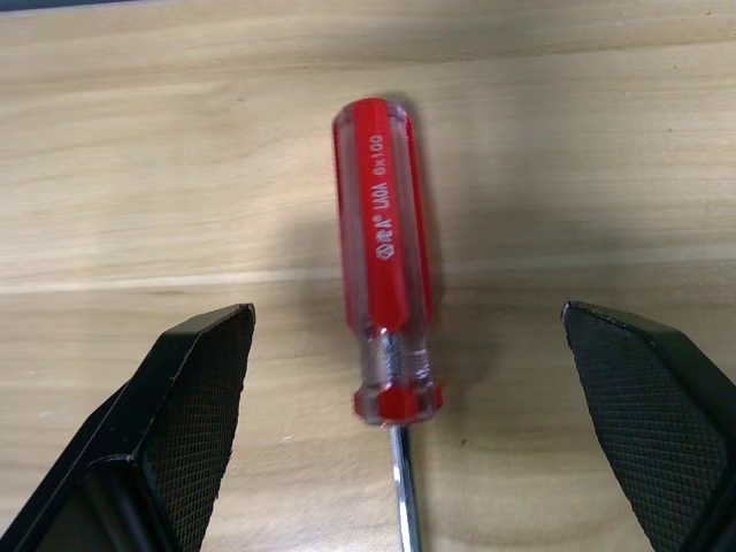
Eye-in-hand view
Give the depth of the screwdriver at pixel x=386, y=266 relative to the camera. I need it in mm.
~118 mm.
Distance to the surface at x=71, y=20 exceeds distance to the surface at x=461, y=516 by how much, in mm?
~49 mm.
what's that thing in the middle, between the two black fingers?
a screwdriver with a red and clear handle
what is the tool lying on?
a light wood-grain surface
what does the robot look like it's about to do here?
it looks like the gripper is lining up to grab the screwdriver by its handle.
Which has the lower depth value, the surface at x=526, y=316 or the surface at x=85, y=32?
The surface at x=526, y=316.
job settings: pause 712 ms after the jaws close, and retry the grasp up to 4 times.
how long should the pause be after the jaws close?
the pause should be 712 ms.
